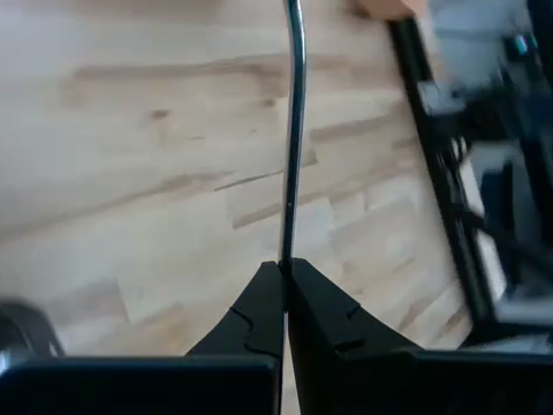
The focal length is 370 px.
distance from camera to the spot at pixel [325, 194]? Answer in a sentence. The spot at pixel [325, 194] lies at roughly 484 mm from the camera.
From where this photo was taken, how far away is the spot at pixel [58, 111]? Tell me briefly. The depth of the spot at pixel [58, 111] is 284 mm.
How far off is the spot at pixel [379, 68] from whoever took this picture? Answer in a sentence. In this image, the depth of the spot at pixel [379, 68] is roughly 620 mm.
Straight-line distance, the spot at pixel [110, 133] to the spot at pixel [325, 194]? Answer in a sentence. Taking depth into account, the spot at pixel [110, 133] and the spot at pixel [325, 194] are 273 mm apart.
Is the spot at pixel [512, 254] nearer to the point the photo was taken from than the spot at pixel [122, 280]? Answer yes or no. no
